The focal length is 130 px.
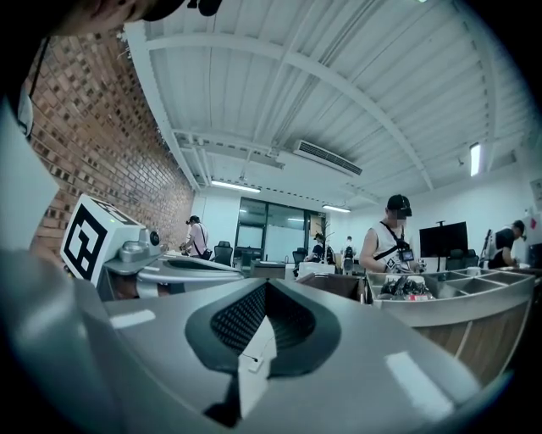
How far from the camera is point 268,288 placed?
3.76 inches

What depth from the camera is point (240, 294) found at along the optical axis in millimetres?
73

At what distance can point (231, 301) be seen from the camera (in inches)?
2.56

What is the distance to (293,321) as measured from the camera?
69mm

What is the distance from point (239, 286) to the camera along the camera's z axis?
0.08m

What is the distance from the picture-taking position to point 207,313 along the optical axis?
0.05m

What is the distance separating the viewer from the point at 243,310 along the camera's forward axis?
0.234 feet

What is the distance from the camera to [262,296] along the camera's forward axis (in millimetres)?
93

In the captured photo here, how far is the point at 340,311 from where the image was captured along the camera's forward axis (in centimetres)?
5.5
